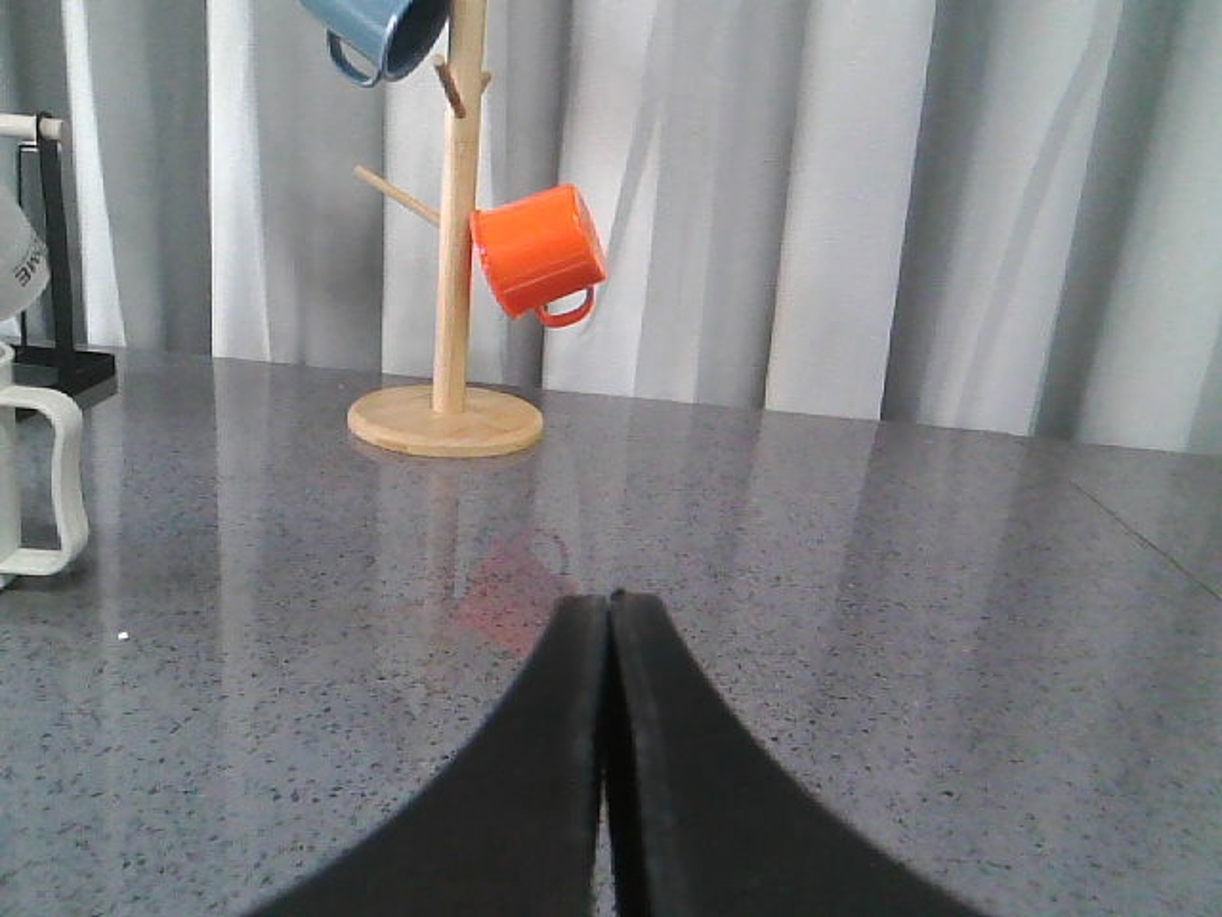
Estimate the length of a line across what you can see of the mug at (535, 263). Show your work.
Actual span ≈ 7.4 cm
Opposite edges: (488, 279), (598, 242)
Span in pixels = √((598 − 488)² + (279 − 242)²) = 116 px
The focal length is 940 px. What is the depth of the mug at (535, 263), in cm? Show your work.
Distance from the camera = focal length × actual span ÷ span in pixels = 940 × 7.4 ÷ 116 = 60.0 cm
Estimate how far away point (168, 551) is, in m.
0.44
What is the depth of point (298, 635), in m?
0.38
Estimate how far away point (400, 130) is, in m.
0.72
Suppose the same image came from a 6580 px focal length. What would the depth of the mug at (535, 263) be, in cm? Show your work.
Distance from the camera = focal length × actual span ÷ span in pixels = 6580 × 7.4 ÷ 116 = 419.8 cm
